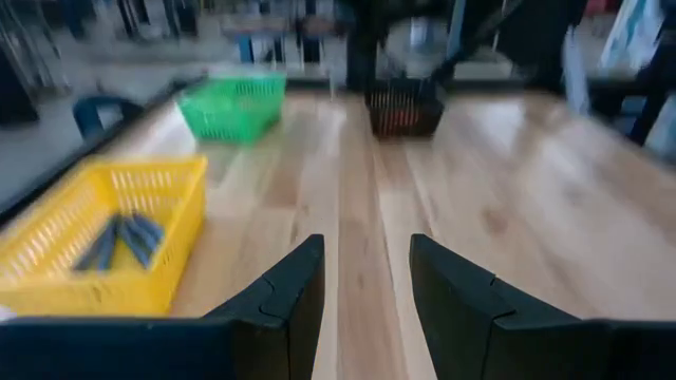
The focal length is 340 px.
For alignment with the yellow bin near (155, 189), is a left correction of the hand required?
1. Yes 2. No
1

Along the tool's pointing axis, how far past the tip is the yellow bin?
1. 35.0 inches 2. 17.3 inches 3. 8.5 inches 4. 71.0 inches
3

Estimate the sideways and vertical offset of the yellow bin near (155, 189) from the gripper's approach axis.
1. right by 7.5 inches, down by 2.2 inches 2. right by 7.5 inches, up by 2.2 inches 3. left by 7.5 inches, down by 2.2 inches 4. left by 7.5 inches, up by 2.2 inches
3

